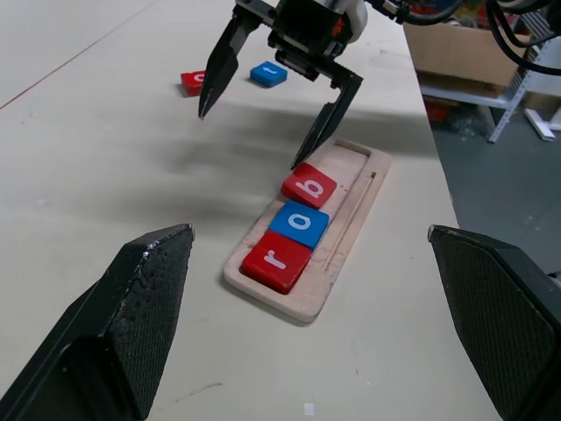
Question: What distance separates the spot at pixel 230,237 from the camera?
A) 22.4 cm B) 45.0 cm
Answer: A)

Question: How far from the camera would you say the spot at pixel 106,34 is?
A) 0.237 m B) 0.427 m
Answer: B)

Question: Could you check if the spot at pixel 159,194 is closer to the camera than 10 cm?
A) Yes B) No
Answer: B)

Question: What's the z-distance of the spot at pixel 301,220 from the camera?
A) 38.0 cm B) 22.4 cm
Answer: B)

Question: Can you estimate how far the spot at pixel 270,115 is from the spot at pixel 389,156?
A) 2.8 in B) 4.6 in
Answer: B)

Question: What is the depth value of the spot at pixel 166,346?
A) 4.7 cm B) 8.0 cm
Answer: B)

